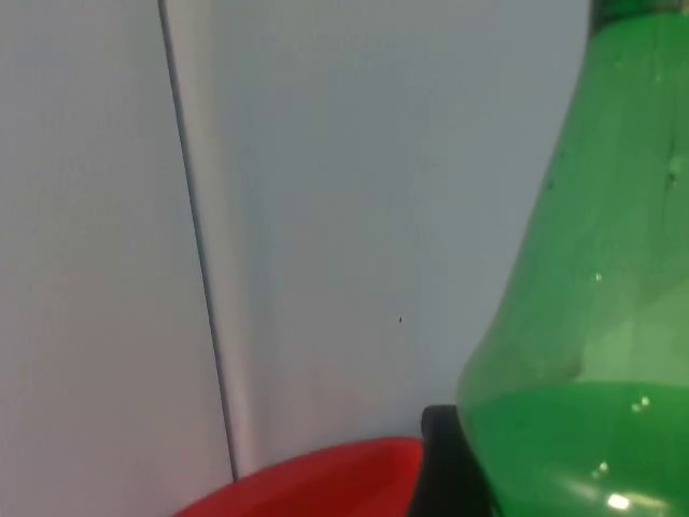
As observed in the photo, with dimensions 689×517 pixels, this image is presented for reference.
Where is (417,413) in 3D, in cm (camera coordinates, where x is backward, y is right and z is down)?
(-38.1, 3.9, 8.2)

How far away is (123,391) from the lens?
0.26 meters

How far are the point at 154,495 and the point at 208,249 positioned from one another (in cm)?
11.0

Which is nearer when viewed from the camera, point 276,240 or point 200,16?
point 200,16

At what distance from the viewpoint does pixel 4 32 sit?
207 millimetres

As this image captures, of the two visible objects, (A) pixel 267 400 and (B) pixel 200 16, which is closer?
(B) pixel 200 16

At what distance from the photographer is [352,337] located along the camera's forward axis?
0.33m

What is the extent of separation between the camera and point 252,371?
30.0 cm

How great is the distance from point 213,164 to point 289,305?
0.07 m

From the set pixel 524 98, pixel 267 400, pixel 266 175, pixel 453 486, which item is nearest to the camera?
pixel 453 486

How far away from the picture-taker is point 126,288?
0.25 metres

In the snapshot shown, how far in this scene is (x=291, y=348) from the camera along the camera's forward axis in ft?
1.01

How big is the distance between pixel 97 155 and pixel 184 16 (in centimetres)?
6.0

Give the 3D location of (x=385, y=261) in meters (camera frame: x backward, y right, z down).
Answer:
(-0.330, 0.019, -0.005)

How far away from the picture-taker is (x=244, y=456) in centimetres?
31.4

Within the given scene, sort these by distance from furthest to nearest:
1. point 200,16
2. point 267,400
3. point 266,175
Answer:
1. point 267,400
2. point 266,175
3. point 200,16

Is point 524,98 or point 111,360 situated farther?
point 524,98

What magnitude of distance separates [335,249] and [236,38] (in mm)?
104

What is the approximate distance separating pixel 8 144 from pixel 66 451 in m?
0.12

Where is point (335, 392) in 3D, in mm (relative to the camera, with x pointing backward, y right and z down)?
(-335, -7, 62)

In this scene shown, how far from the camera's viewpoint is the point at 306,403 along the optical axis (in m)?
0.32

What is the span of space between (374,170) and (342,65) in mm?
51

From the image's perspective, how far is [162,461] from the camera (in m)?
0.28
